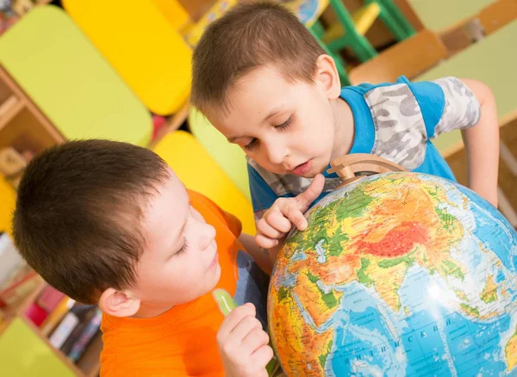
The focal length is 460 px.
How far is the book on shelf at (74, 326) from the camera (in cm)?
246.1
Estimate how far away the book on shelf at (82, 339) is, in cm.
251.6
